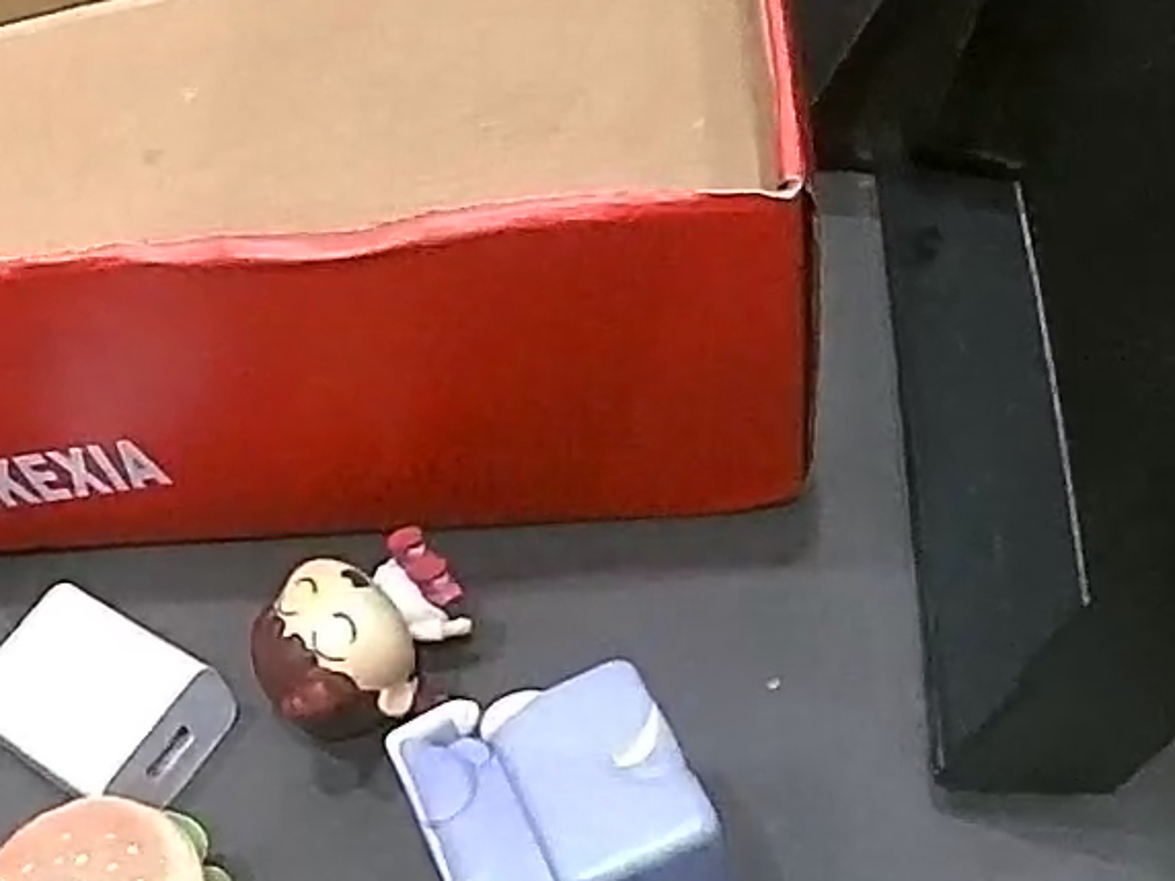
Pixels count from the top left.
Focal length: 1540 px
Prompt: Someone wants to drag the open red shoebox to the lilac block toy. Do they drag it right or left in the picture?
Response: right

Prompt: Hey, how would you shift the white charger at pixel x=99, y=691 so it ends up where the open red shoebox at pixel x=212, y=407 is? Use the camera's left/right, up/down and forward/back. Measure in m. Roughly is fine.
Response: right: 0.03, up: 0.06, back: 0.02

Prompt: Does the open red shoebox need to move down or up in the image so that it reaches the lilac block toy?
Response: down

